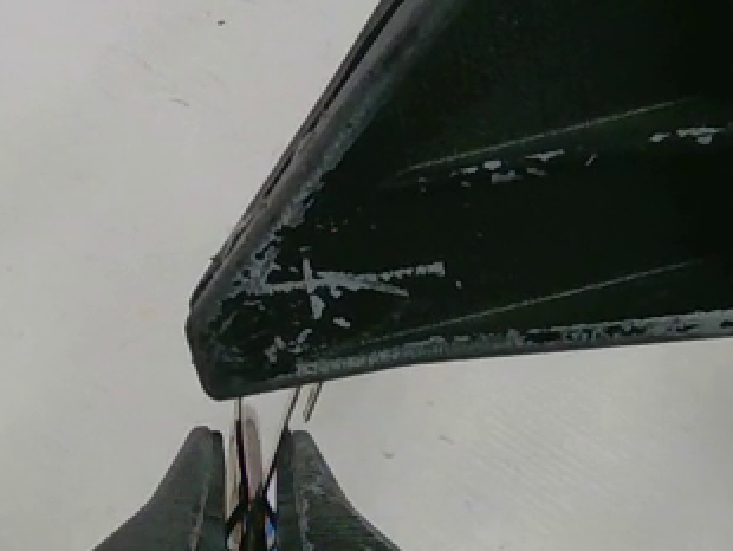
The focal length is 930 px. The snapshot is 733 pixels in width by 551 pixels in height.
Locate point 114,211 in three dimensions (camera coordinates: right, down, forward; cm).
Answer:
(-13.9, -3.5, 50.4)

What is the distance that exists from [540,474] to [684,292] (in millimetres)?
340

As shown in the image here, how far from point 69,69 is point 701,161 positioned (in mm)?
506

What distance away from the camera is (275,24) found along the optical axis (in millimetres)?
602

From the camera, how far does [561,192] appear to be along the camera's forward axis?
12.1 cm

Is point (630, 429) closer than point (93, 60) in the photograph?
Yes

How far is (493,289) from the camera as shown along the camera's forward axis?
4.95 inches

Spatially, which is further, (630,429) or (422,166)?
(630,429)

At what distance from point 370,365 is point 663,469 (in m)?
0.37

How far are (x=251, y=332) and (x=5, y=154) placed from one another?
444 millimetres

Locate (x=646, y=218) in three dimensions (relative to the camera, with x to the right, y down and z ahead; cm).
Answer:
(3.5, -0.7, 12.3)

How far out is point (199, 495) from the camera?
0.356ft

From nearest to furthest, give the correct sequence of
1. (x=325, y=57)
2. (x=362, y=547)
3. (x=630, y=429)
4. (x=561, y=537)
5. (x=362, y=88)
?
(x=362, y=547)
(x=362, y=88)
(x=561, y=537)
(x=630, y=429)
(x=325, y=57)

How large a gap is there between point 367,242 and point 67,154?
44.1 cm

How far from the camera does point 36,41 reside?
57.1cm

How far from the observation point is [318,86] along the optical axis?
0.58m

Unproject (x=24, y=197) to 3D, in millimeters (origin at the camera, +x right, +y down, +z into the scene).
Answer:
(-190, -44, 502)

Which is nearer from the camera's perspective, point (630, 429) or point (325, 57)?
point (630, 429)

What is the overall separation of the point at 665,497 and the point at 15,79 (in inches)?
17.00

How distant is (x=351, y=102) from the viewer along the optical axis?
0.390 feet

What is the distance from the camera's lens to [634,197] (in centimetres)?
12.2

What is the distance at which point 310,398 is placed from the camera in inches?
17.82

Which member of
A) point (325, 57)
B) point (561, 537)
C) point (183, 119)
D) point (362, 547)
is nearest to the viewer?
point (362, 547)
